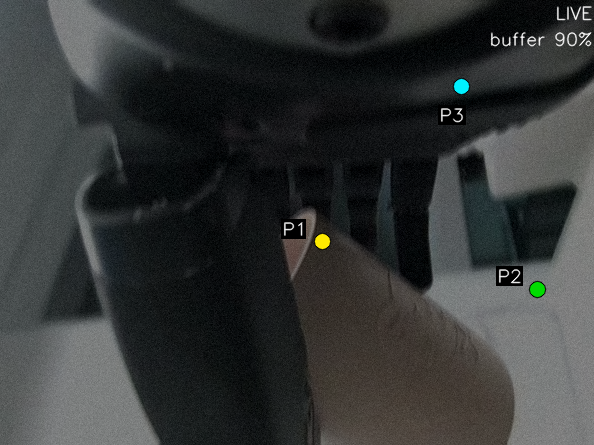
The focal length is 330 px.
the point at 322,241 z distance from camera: 10.4 cm.
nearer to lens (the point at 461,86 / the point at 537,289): The point at 461,86.
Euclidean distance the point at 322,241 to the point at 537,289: 75.3 cm.
